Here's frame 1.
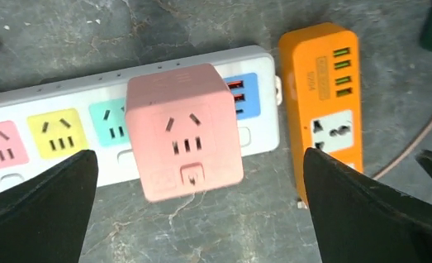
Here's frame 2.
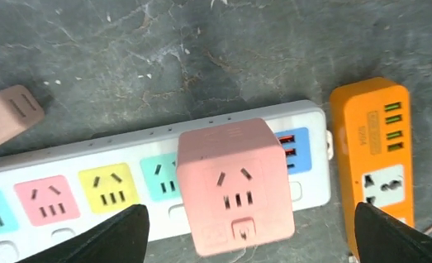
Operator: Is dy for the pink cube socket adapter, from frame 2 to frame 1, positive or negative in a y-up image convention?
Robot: Positive
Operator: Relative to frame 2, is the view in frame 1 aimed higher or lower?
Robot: Lower
